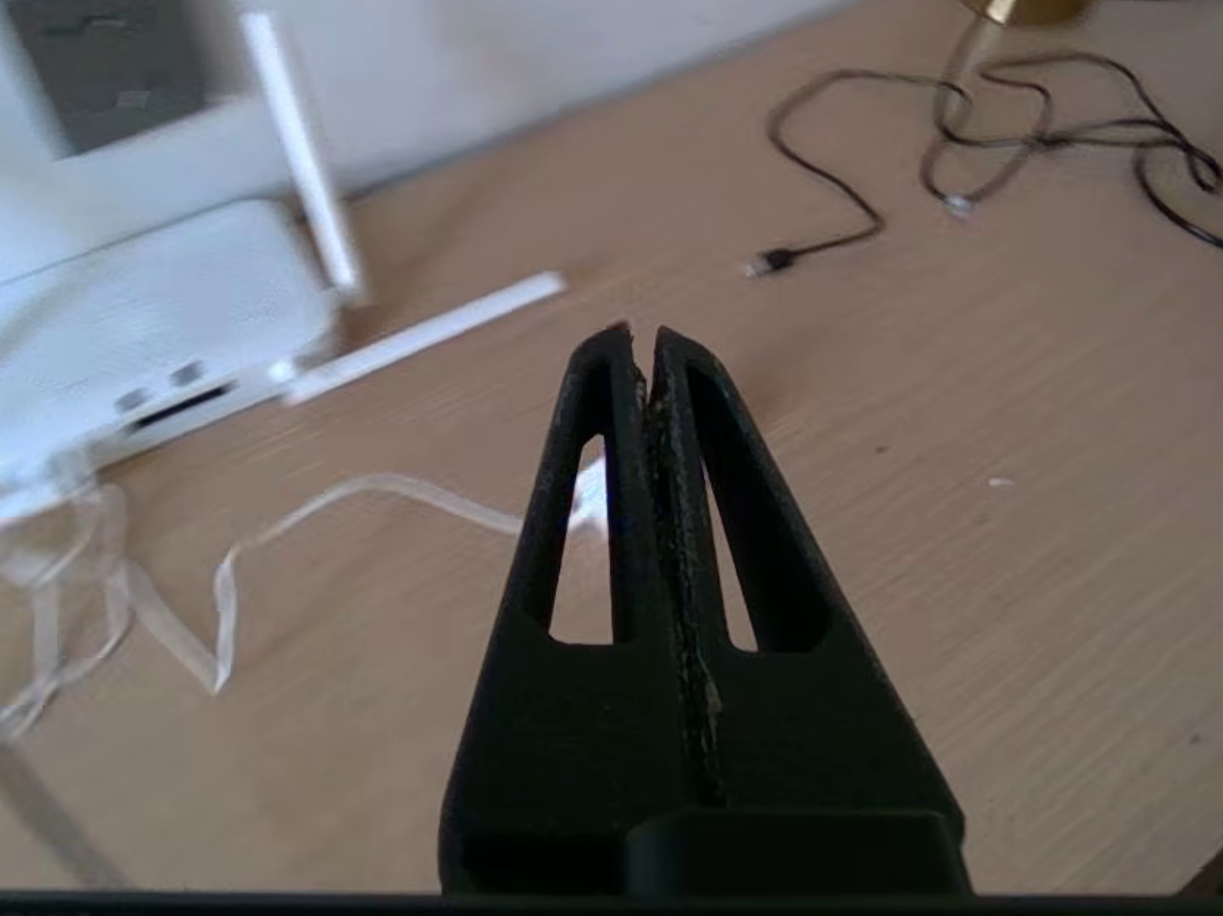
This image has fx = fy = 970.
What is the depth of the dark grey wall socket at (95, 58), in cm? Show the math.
Physical span ≈ 7.8 cm
Edges: (32, 76), (194, 31)
Span in the image = sqrt((194 - 32)^2 + (76 - 31)^2) = 168 px
Depth = focal length * physical span / span in the image = 970 * 7.8 / 168 = 45.0 cm
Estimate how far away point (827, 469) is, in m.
0.505
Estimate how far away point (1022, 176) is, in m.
0.642
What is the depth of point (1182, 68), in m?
0.718
